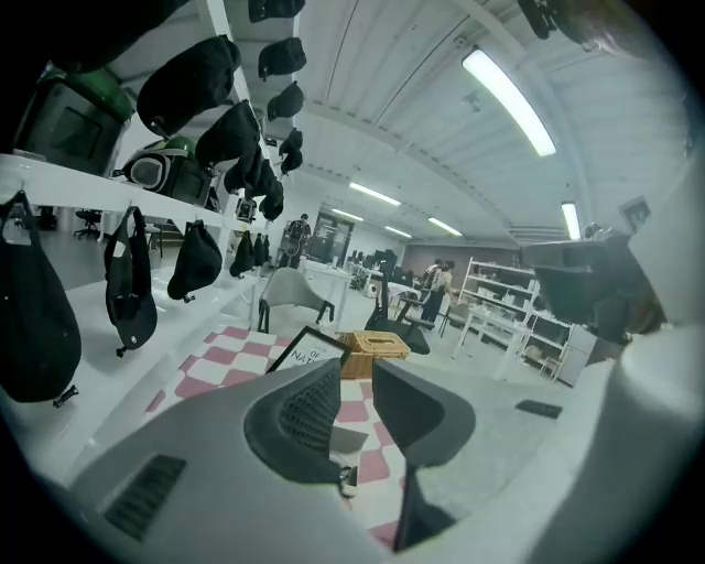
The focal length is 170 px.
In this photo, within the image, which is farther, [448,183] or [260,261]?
[448,183]

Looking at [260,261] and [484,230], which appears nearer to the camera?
[260,261]

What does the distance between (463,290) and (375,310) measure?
12.304ft

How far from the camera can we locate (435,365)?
1837mm

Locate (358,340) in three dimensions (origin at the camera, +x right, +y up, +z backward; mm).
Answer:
(12, -194, -503)

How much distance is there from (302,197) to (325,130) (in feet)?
7.166

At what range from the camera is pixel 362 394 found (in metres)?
0.401

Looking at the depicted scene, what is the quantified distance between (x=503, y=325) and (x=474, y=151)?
89.22 inches

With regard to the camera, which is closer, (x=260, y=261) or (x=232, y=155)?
(x=232, y=155)

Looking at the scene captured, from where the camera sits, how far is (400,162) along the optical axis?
2467mm

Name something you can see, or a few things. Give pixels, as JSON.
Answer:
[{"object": "case", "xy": [336, 438]}]

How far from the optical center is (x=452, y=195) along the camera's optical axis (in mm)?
2887

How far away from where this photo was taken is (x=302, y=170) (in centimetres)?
331.4

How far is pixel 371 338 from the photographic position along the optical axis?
54.1 cm

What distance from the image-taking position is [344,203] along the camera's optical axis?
4296mm

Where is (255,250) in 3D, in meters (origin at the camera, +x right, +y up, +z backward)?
(-0.666, 0.193, -1.004)

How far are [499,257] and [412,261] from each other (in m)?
2.457

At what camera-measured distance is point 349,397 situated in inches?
14.99
